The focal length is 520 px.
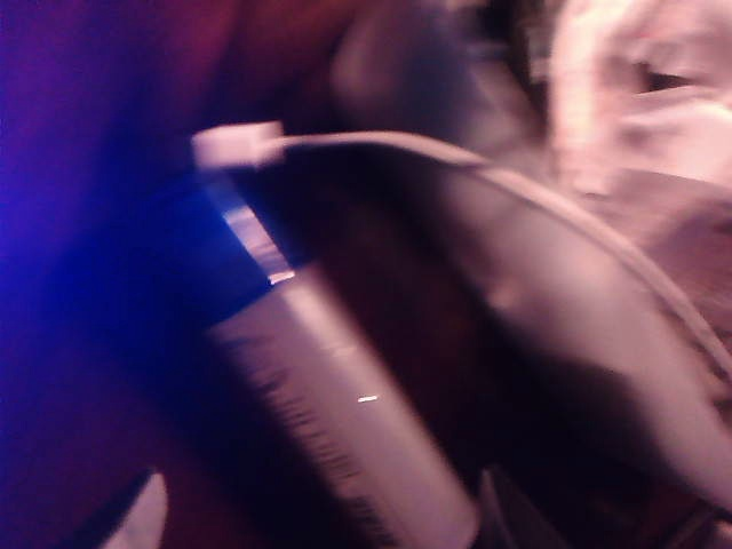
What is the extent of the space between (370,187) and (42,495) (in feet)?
0.498

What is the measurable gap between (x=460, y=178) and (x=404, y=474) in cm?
9.5

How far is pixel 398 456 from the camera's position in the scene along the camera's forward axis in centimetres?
16.6

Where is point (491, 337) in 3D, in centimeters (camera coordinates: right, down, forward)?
(5.0, 2.8, 22.1)

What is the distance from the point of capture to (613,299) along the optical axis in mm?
147

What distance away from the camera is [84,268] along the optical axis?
0.554 ft

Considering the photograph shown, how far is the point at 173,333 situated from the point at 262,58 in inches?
4.04

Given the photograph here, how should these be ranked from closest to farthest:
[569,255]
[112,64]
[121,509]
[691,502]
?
1. [121,509]
2. [569,255]
3. [112,64]
4. [691,502]

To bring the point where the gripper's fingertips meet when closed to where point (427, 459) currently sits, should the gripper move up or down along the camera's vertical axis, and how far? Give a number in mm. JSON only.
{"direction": "down", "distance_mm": 24}

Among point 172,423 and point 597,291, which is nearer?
point 597,291

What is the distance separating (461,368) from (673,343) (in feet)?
0.288

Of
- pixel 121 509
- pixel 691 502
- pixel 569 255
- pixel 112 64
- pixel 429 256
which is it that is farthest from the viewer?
pixel 691 502

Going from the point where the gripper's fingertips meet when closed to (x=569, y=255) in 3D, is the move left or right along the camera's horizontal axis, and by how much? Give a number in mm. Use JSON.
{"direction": "right", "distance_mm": 65}

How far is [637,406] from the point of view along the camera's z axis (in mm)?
177

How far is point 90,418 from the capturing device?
170 mm

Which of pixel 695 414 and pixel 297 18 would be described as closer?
pixel 695 414

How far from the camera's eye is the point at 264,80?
0.619 ft

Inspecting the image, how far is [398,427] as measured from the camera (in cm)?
16.8

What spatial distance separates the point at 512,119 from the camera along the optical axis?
128 mm

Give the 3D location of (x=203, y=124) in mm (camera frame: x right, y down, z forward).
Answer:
(-59, -52, 182)

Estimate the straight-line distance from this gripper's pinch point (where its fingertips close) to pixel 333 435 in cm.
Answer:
6.9

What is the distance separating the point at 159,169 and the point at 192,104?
2.6cm

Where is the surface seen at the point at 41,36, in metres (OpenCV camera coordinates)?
(-0.105, -0.075, 0.165)

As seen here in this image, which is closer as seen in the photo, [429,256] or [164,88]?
[164,88]

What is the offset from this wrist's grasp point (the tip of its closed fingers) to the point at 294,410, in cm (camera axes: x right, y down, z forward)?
(-1.5, 0.5, 6.5)

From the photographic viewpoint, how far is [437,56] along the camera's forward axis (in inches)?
5.44

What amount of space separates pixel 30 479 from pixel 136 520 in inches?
4.50
